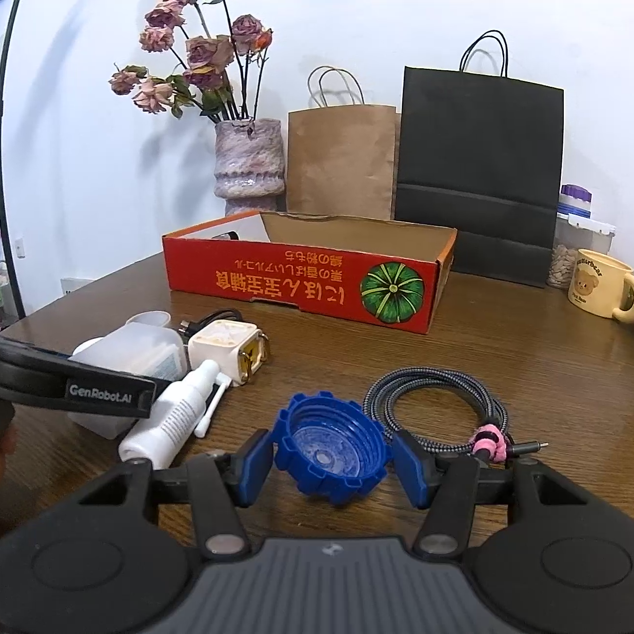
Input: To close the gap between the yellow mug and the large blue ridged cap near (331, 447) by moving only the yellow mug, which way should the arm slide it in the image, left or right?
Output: Left
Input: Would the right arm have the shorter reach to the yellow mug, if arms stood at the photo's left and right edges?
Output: Yes
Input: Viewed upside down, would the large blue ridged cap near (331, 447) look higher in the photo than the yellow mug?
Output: Yes
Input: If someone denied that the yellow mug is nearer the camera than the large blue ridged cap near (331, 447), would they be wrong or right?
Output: Right
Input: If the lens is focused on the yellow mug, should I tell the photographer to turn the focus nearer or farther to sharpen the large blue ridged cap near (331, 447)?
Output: Nearer
